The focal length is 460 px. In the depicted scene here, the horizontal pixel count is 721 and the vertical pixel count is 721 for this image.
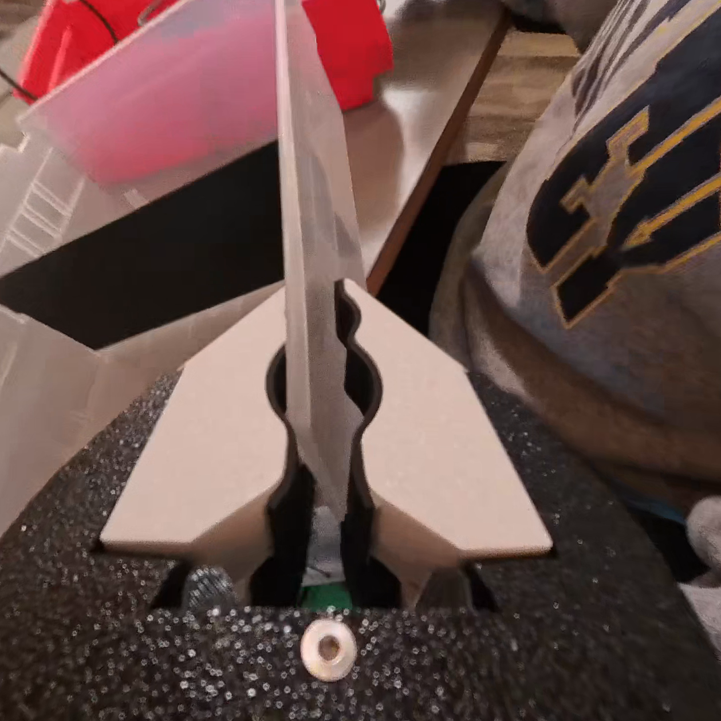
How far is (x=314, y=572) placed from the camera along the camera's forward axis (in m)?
0.176

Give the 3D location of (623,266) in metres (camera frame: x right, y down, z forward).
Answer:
(0.126, -0.047, 0.233)

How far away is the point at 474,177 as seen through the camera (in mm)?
507

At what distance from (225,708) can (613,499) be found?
0.060 meters

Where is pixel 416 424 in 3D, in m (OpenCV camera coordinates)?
(0.009, 0.011, 0.085)

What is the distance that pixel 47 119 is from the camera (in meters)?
0.268

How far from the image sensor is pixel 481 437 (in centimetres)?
8.3

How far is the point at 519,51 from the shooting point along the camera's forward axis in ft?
5.419

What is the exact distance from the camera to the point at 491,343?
13.69 inches

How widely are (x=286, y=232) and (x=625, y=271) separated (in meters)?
0.185

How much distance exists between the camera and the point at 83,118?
27.1cm

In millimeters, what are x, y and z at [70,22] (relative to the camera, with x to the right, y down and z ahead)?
(-307, -359, 438)

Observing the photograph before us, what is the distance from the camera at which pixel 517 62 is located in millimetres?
1621

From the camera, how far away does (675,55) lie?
0.653 ft

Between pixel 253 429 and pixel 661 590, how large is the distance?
6.2 cm
